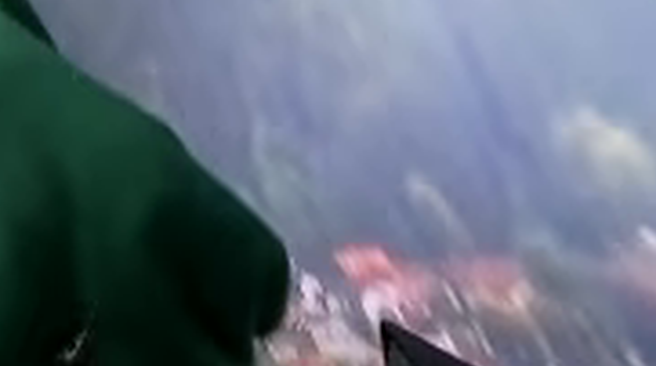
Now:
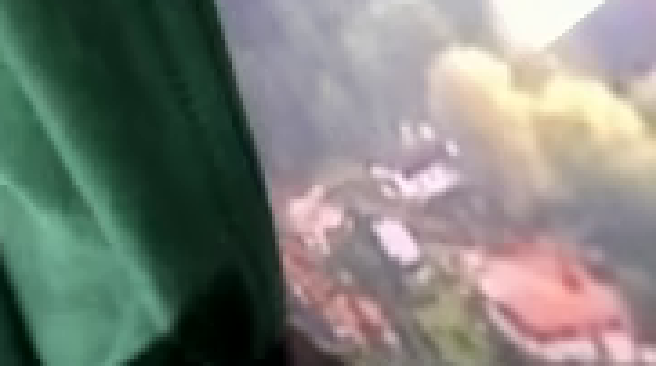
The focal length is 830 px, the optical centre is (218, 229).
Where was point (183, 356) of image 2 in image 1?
on the gripper
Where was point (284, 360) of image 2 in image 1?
on the gripper
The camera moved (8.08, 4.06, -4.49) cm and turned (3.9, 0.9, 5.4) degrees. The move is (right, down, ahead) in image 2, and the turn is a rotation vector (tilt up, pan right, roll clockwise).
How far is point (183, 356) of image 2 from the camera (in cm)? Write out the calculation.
Match in image 1: it moves with the camera, so can't triangulate
Estimated depth ≈ 17.0 cm
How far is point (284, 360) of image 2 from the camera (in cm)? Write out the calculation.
Match in image 1: it moves with the camera, so can't triangulate
Estimated depth ≈ 17.7 cm
